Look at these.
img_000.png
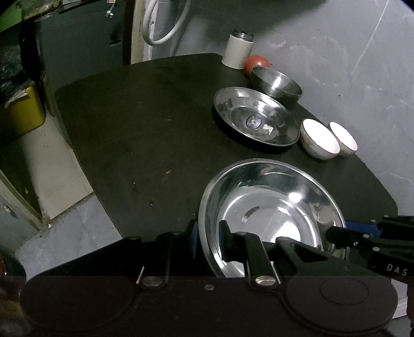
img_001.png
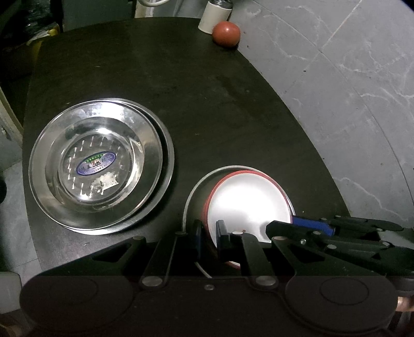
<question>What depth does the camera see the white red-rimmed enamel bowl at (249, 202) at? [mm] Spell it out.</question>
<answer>one hundred eighty-six millimetres</answer>
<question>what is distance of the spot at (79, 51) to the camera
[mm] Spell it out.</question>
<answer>two hundred sixty-four millimetres</answer>
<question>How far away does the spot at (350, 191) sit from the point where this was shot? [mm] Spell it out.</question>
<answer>three hundred thirteen millimetres</answer>
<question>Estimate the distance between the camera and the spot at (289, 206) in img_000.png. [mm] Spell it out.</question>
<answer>two hundred eighteen millimetres</answer>
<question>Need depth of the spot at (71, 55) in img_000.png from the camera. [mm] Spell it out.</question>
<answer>six hundred sixteen millimetres</answer>
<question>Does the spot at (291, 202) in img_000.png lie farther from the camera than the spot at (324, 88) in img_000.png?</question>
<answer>no</answer>
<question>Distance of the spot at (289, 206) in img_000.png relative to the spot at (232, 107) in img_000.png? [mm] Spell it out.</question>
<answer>two hundred four millimetres</answer>
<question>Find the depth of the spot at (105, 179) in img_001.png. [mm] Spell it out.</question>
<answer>one hundred ninety-six millimetres</answer>
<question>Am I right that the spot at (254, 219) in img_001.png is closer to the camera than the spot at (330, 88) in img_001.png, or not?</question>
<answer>yes</answer>
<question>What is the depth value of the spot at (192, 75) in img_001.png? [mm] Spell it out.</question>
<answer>three hundred twenty-two millimetres</answer>
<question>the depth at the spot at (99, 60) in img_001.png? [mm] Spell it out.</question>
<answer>two hundred seventy millimetres</answer>
